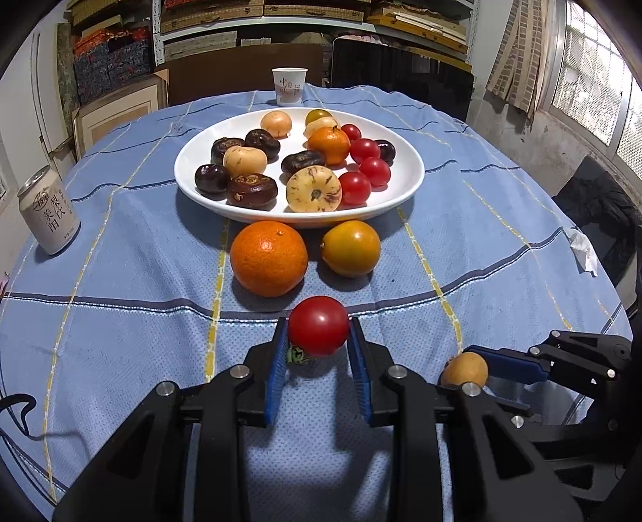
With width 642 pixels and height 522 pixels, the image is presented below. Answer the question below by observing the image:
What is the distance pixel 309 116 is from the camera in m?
0.284

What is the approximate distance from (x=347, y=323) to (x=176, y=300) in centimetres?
11.0

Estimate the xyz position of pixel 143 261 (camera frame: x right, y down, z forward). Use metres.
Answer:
(-0.139, -0.003, 0.162)

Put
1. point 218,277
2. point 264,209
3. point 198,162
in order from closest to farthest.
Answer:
point 218,277 < point 264,209 < point 198,162

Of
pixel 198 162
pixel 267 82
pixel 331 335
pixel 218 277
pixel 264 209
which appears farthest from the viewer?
pixel 267 82

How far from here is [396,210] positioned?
0.728 ft

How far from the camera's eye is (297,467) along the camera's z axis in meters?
0.092

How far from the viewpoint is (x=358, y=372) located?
8.5 centimetres

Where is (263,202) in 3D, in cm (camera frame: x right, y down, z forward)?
(-4.1, -4.8, 18.1)

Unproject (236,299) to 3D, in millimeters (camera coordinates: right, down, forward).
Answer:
(-52, 22, 154)

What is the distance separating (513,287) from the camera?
17.2 centimetres

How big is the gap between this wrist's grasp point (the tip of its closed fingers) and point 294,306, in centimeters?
2.8

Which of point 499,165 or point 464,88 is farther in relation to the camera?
point 464,88

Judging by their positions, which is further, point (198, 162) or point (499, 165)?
point (499, 165)

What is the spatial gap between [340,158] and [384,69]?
2.851 m

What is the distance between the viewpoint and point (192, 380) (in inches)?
4.51

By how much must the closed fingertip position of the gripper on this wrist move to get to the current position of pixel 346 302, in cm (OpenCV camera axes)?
(1.9, -1.1, 2.8)

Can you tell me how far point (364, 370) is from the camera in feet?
0.268

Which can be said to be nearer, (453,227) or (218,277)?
(218,277)

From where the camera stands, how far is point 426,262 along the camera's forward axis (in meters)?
0.186

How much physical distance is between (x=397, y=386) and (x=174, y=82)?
1.459m

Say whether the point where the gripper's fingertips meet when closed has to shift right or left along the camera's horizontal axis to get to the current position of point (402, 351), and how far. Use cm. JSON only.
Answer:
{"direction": "right", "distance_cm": 5.2}

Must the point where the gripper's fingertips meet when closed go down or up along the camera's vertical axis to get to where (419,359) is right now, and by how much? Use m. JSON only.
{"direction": "down", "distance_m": 0.023}

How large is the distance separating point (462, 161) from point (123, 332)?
47.2 centimetres

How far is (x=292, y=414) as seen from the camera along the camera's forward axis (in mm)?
111

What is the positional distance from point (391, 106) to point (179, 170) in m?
0.531

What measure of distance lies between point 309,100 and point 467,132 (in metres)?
0.363
